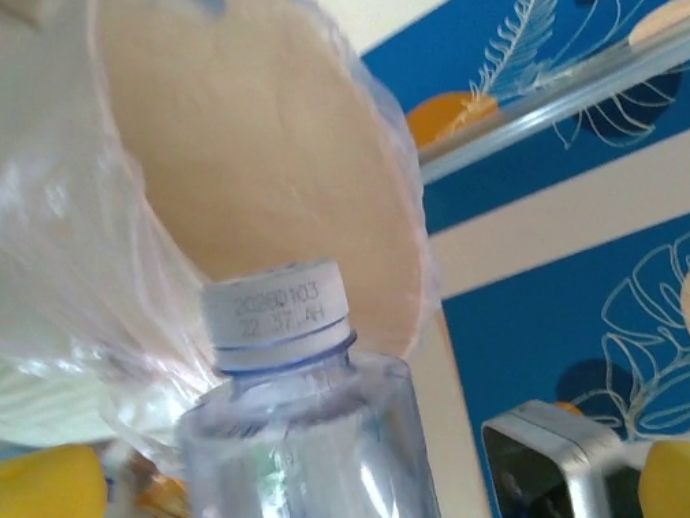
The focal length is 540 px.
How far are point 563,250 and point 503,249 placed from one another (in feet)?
0.296

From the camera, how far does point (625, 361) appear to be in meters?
0.688

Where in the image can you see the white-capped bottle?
(306, 450)

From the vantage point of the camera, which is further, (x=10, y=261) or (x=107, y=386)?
(x=107, y=386)

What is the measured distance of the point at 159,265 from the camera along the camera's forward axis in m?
0.194

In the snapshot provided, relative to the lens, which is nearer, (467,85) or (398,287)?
(398,287)

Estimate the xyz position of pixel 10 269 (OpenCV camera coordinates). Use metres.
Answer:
(-0.120, 0.004, 0.195)

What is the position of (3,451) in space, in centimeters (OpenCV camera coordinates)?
(-22.0, 12.4, 34.8)

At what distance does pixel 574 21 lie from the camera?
69.2 centimetres

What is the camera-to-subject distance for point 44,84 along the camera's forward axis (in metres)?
0.195

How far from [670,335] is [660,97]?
0.334m

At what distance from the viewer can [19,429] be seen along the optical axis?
0.331 metres

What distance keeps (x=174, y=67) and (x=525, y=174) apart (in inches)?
23.77

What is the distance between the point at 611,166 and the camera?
759 millimetres

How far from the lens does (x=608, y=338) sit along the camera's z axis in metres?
0.706

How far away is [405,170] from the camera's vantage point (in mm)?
398

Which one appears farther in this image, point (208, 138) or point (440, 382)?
point (440, 382)

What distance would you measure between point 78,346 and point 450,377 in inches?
26.70
